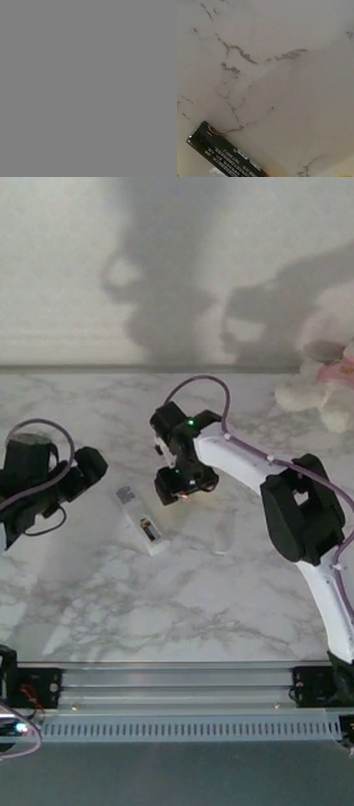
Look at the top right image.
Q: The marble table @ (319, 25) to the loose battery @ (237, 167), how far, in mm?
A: 56 millimetres.
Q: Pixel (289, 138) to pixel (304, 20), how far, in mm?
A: 43 millimetres.
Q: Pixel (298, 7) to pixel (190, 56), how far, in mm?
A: 40 millimetres.
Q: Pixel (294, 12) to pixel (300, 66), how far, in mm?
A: 18 millimetres.
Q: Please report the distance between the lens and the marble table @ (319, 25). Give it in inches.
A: 3.3 inches.
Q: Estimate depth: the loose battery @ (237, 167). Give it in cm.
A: 8.7 centimetres.
